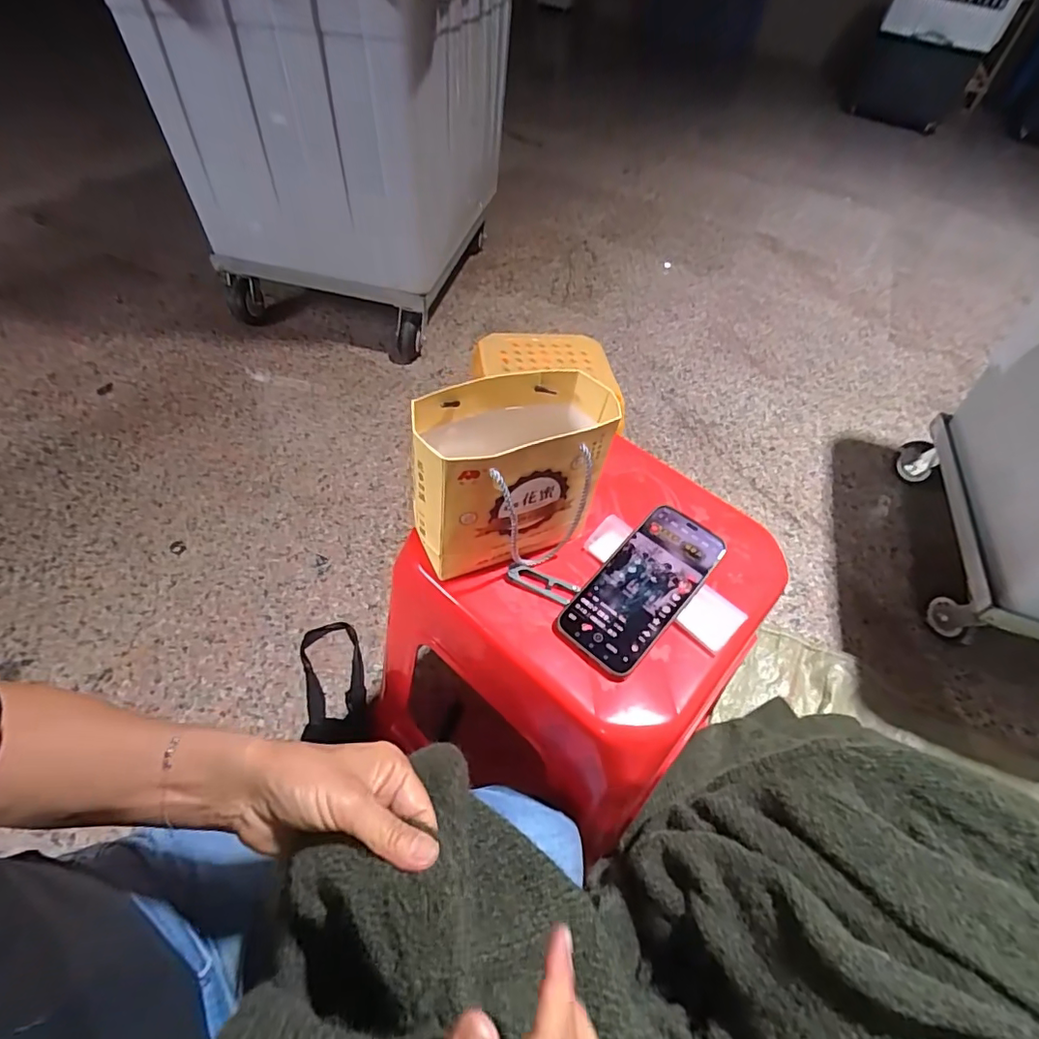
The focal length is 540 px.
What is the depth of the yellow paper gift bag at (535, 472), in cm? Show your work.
Edges: (504, 373), (504, 564)
Physical size across the line of sight ~ 16.8 cm
Size in pixels = 564 - 373 = 191 px
Distance = focal length * physical size / size in pixels = 540 * 16.8 / 191 = 47.5 cm
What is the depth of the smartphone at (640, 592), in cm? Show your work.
Edges: (696, 521), (584, 654)
Physical size across the line of sight ~ 15.4 cm
Size in pixels = sqrt((696 - 584)**2 + (654 - 521)**2) = 174 px
Distance = focal length * physical size / size in pixels = 540 * 15.4 / 174 = 47.8 cm
